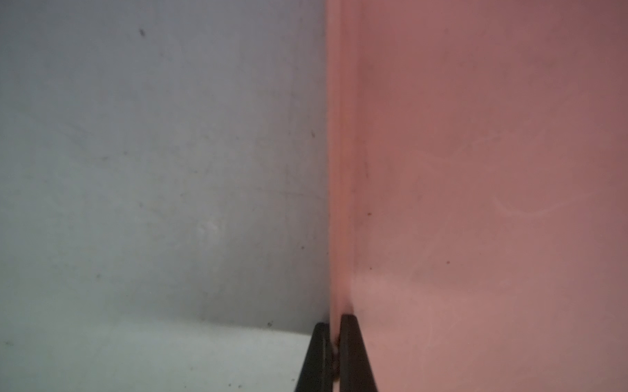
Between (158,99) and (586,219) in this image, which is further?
(586,219)

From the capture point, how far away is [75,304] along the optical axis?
3.13 inches

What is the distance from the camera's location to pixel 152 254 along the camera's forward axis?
76 mm

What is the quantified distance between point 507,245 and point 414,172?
0.051 m

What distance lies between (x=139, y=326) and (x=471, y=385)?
15.7 cm

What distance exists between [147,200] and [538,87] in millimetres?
121

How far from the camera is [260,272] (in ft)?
0.275

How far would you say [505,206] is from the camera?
0.082 metres

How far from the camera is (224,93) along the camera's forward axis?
6.2 centimetres

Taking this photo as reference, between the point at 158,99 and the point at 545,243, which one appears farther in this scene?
the point at 545,243

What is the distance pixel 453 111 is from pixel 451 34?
1.9cm

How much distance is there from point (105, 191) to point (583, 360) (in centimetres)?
22.8

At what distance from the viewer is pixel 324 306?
3.64 inches

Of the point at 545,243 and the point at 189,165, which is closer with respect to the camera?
the point at 189,165

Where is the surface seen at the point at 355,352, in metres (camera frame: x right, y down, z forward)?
(0.013, 0.047, 0.073)

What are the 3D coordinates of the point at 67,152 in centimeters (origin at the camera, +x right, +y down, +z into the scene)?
(-6.6, -1.1, 6.3)

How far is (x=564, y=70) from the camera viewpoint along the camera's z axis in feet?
0.219

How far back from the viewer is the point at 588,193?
0.083 m

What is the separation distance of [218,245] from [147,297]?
32 mm

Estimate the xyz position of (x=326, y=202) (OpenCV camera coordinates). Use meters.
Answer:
(0.004, 0.002, 0.076)

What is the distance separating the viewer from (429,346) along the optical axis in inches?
4.17
